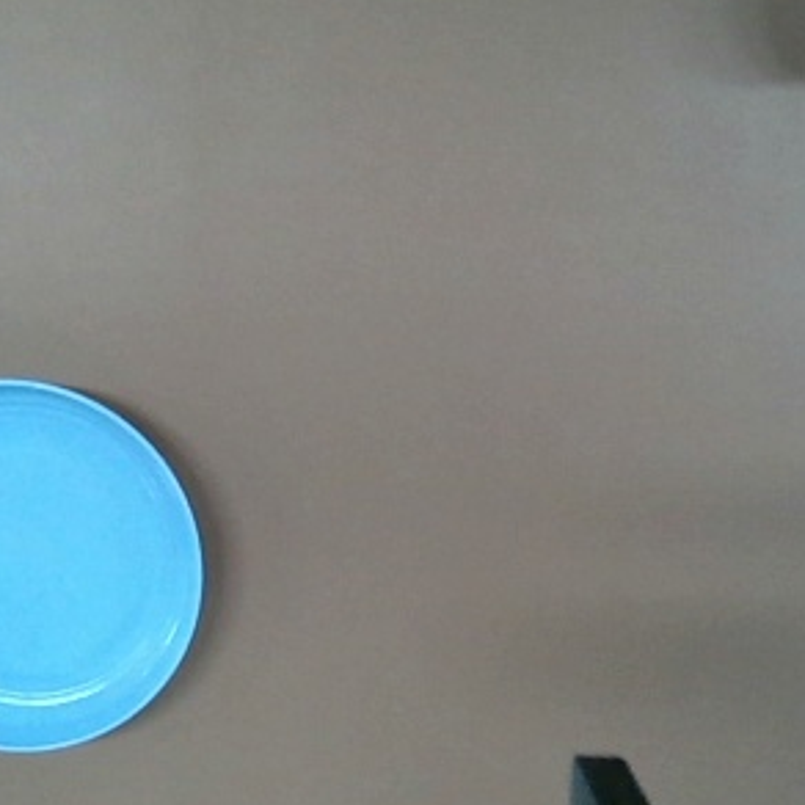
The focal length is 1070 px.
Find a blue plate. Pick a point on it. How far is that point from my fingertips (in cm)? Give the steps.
Where the fingertips would meet: pixel (267, 781), depth ~ 16.4 cm
Blue plate: pixel (9, 541), depth ~ 56.6 cm
Forward = object depth - fingertip depth = 56.6 - 16.4 = 40.2 cm
Right of the fingertips ~ -16.3 cm
Down from the fingertips ~ 1.9 cm
Straight-line distance = sqrt(forward**2 + right**2 + down**2) = sqrt(40.2**2 + (-16.3)**2 + 1.9**2) = 43.4 cm
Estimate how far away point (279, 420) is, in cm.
55.6
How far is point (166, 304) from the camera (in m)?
0.551
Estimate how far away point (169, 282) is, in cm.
54.9
